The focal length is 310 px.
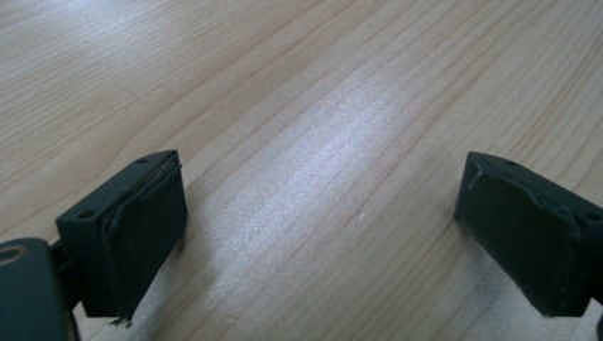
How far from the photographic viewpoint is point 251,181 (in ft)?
0.351

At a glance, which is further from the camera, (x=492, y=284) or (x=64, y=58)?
(x=64, y=58)

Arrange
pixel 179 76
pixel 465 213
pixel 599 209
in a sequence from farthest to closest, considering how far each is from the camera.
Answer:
1. pixel 179 76
2. pixel 465 213
3. pixel 599 209

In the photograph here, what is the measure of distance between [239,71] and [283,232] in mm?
68

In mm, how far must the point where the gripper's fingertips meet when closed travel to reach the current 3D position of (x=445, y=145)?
45

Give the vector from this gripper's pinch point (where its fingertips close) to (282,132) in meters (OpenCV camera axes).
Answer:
(-0.017, -0.016, 0.003)

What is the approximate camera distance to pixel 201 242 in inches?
3.87

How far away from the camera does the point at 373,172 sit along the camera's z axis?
10.9cm

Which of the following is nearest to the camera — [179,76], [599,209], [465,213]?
[599,209]

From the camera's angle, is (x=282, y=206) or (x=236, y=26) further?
(x=236, y=26)

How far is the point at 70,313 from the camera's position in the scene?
0.049 m

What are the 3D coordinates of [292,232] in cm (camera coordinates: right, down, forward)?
(-0.3, 2.0, 10.0)

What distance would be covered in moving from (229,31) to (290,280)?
0.106 metres

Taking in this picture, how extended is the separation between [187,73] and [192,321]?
9.2cm

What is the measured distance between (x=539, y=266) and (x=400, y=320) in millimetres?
41

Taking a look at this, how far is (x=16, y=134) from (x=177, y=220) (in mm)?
78

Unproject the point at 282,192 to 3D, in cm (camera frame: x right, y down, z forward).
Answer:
(-0.7, 0.7, 10.5)

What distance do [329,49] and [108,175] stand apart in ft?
0.322

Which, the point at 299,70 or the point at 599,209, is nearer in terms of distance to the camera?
the point at 599,209

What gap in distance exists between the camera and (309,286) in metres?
0.094

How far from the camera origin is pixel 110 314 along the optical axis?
2.49 inches

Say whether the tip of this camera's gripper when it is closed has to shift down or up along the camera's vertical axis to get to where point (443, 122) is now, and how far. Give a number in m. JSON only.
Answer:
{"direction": "up", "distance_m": 0.020}

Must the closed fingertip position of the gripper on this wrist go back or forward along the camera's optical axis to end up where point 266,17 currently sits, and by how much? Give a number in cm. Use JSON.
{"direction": "forward", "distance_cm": 2.6}

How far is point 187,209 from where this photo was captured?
100 millimetres

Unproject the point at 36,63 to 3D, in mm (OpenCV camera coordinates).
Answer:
(-108, -44, 124)

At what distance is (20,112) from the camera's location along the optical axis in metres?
0.115

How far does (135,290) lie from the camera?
0.068m
